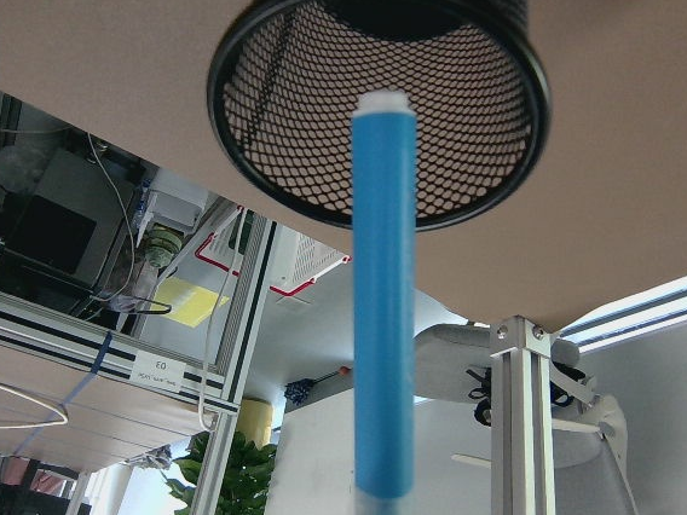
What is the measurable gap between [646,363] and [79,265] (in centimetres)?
166.3

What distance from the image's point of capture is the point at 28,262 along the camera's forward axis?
1217 mm

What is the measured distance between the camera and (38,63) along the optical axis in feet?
0.899

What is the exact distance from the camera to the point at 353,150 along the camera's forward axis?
0.107m

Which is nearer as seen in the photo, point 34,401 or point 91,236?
point 34,401

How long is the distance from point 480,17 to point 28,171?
1640 mm

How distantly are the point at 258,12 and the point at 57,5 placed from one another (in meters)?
0.173

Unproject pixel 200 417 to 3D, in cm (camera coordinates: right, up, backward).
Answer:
(-23.4, -26.2, -90.4)

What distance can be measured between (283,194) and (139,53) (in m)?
0.133

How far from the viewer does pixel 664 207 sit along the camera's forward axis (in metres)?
0.300

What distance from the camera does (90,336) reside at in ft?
2.774

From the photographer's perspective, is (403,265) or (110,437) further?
(110,437)

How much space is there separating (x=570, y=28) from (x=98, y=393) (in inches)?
36.04

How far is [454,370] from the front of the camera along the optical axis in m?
1.633

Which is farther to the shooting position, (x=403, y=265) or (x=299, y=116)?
(x=299, y=116)

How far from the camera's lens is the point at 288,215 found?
1.169 feet

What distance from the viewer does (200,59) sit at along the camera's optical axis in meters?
0.260

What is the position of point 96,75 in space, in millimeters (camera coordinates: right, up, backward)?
(-123, 90, -276)

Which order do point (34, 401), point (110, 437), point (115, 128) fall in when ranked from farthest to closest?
point (110, 437) > point (34, 401) > point (115, 128)

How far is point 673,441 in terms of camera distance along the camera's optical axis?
62.19 inches

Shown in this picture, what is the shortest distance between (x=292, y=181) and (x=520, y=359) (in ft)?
0.943

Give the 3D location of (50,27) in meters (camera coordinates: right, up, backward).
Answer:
(-0.135, 0.106, -0.255)

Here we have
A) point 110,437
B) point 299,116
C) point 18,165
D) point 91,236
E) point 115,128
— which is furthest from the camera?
point 18,165
